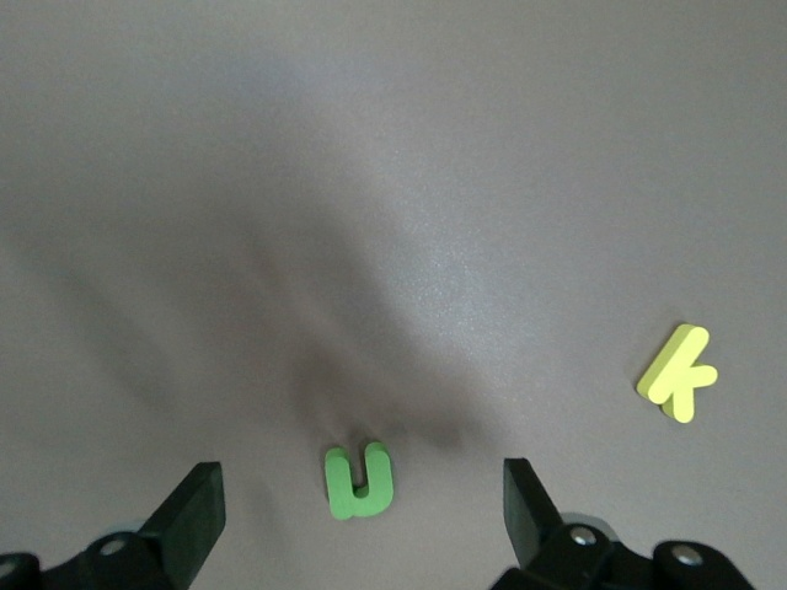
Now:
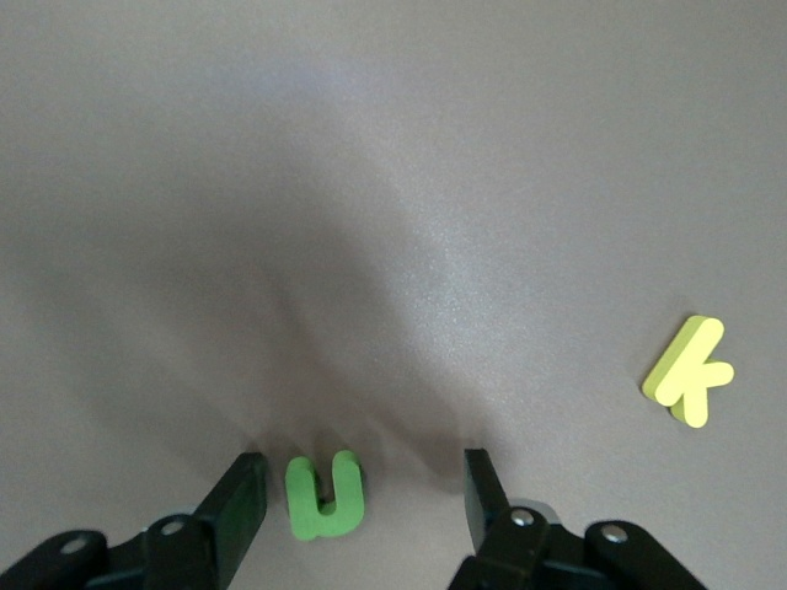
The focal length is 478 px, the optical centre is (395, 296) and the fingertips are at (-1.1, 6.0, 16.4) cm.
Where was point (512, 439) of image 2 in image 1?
[521, 432]
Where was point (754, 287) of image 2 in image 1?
[737, 299]
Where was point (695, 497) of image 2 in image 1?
[683, 483]
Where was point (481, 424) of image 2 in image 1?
[494, 419]
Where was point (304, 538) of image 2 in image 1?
[341, 518]
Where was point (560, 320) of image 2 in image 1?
[564, 328]
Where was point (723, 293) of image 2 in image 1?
[709, 304]
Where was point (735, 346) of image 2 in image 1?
[720, 351]
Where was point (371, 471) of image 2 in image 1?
[398, 459]
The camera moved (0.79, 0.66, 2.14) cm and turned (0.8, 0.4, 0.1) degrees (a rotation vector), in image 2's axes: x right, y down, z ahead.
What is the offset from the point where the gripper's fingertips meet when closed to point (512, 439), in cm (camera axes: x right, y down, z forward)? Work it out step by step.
Same point in image 1: (521, 432)
Lens distortion: small
Corrected for the turn = (521, 432) rotated by (-0.8, -0.4, -0.1) degrees = (518, 439)
Disparity in x = 518 - 512 = 6 px, too small to triangulate
Depth by eye ≈ 15.7 cm
Right of the camera = (x - centre x) × depth / focal length = (512 - 395) × 15.7 / 478 = 3.8 cm
Down from the camera = (y - centre y) × depth / focal length = (439 - 296) × 15.7 / 478 = 4.7 cm
Offset = (right, down, depth) - fingertips = (3.8, 4.7, 15.7) - (-1.1, 6.0, 16.4) = (4.9, -1.3, -0.7) cm
Between the fingers? maybe
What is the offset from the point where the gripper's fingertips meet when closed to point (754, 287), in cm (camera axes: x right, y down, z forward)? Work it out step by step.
Same point in image 1: (737, 299)
Lens distortion: small
Corrected for the turn = (737, 299) rotated by (-0.8, -0.4, -0.1) degrees = (732, 305)
Disparity in x = 732 - 754 = -22 px
Pixels from centre = 732 - 395 = 337 px
Depth = (focal length × move right - pixels from centre × move ahead) / disparity = (478 × 0.79 - 337 × 2.14) / (-22) = (377.62 - 721.18) / (-22) = -343.56 / (-22) = 15.6 cm
Right of the camera ≈ 11.9 cm
Down from the camera ≈ -0.3 cm
Offset = (right, down, depth) - fingertips = (11.9, -0.3, 15.6) - (-1.1, 6.0, 16.4) = (13.0, -6.3, -0.8) cm
Between the fingers? no
